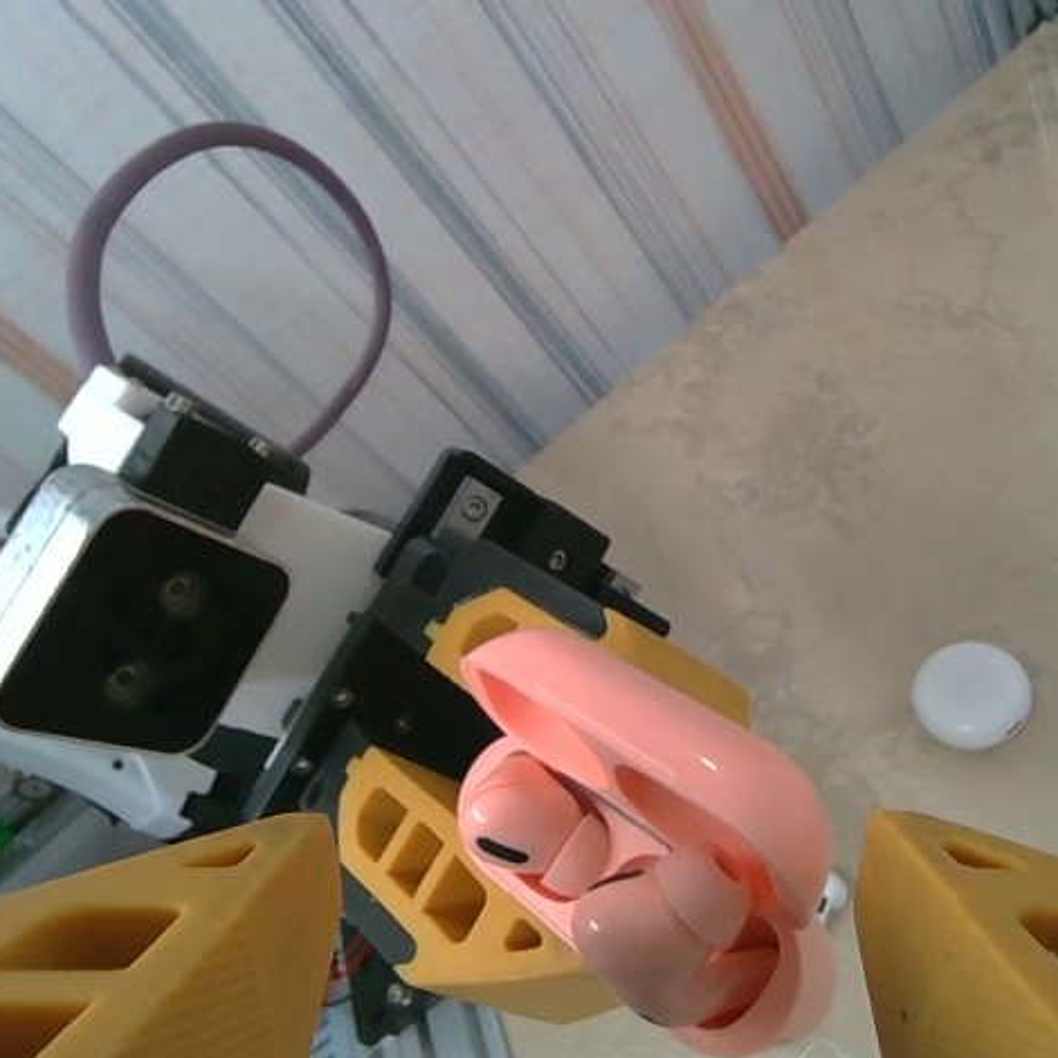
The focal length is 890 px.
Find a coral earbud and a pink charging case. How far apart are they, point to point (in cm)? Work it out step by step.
Coral earbud: at (654, 931), depth ≈ 10.6 cm
Pink charging case: at (670, 773), depth ≈ 10.4 cm
Gap in the image plane ≈ 1.9 cm
Depth gap = 10.6 − 10.4 = 0.2 cm
Straight-line distance = √(gap in the image plane² + depth gap²) = √(1.9² + 0.2²) = 1.9 cm
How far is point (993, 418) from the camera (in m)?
0.493
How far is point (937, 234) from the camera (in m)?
0.614
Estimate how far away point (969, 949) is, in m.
0.068
